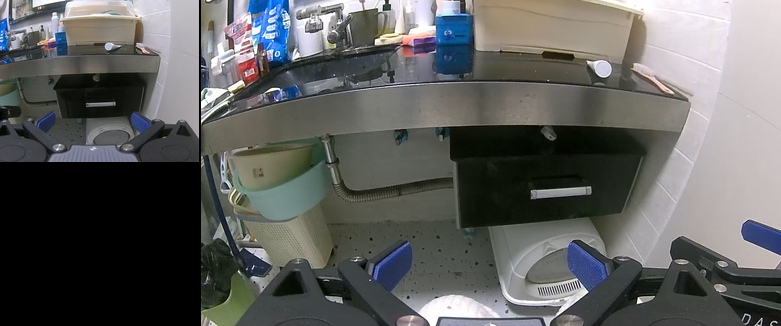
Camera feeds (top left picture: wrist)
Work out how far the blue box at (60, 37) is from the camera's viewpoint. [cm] About 68.9 centimetres.
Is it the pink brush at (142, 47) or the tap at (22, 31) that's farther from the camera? The tap.
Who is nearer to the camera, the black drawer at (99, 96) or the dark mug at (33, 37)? The black drawer.
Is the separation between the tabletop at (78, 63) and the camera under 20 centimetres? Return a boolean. False
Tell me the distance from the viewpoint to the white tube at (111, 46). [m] About 0.448 metres.
